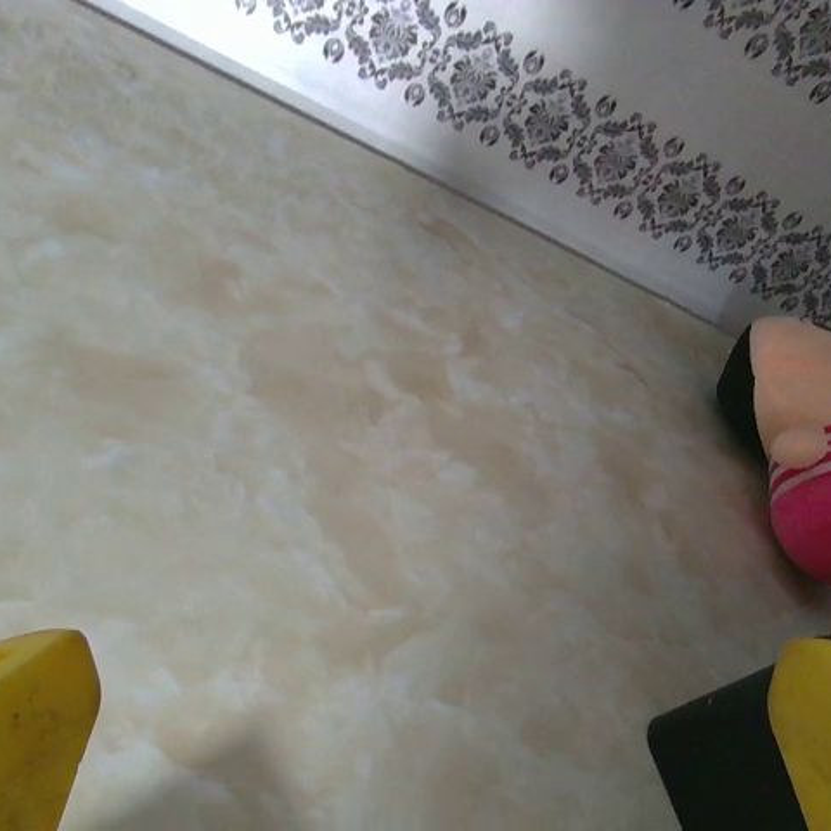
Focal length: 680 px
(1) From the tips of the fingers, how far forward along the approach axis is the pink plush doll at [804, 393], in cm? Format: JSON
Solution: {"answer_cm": 31.2}
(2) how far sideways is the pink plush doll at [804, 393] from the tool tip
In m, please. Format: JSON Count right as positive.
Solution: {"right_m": 0.227}
